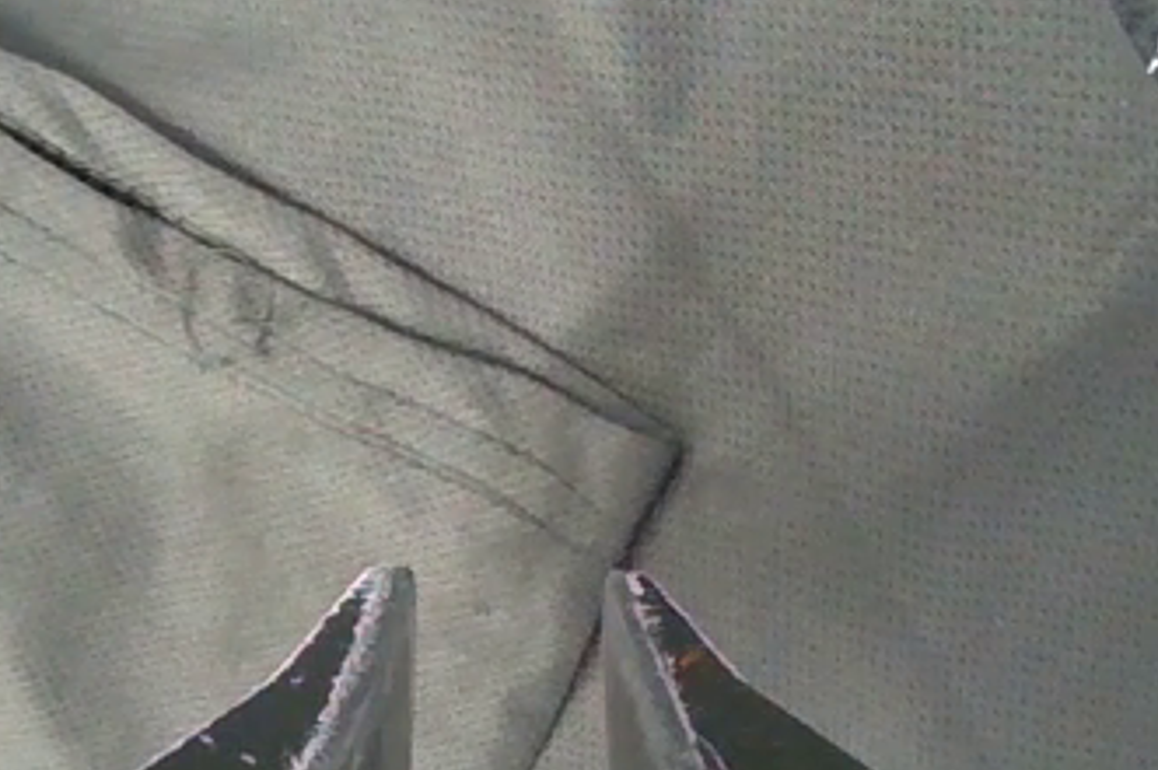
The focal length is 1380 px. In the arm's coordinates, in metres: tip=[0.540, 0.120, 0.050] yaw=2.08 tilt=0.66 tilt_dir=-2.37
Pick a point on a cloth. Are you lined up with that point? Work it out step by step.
Cloth: at (463, 75)
Spot straight below the gripper: (563, 500)
Offset right in the image ≈ -0.013 m
Offset up in the image ≈ 0.055 m
Image right, in the arm's axes = (cos(yaw), sin(yaw)) = (cos(2.08), sin(2.08)) = (-0.487, 0.873)
Image up, in the arm's axes = (-sin(yaw), cos(yaw)) = (-0.873, -0.487)
Move = offset right × image right + offset up × image up = -0.013 × (-0.487, 0.873) + 0.055 × (-0.873, -0.487) = (-0.042, -0.038) m
Goal = tip + move = (0.540, 0.120) + (-0.042, -0.038) = (0.498, 0.082) m
Distance to move = √((-0.042)² + (-0.038)²) = 0.057 m
Lined up (within 0.02 m)? 0.057 ≥ 0.02, so no
